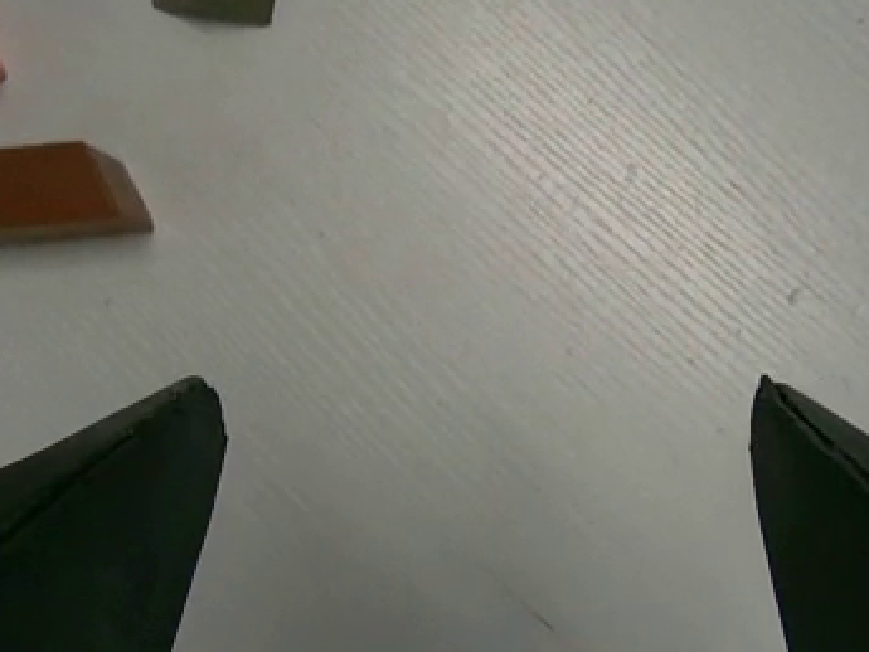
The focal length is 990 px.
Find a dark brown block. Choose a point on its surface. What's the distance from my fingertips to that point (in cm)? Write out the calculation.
Where the fingertips would meet: pixel (485, 404), depth ≈ 14.9 cm
Dark brown block: pixel (26, 192), depth ≈ 28.8 cm
Ahead = object depth - fingertip depth = 28.8 - 14.9 = 13.9 cm
Right of the fingertips ≈ -14.1 cm
Down from the fingertips ≈ -4.6 cm
Total distance = sqrt(ahead^2 + right^2 + down^2) = sqrt(13.9^2 + (-14.1)^2 + (-4.6)^2) = 20.3 cm
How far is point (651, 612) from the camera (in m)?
0.307
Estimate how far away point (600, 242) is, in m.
0.315
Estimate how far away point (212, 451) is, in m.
0.145
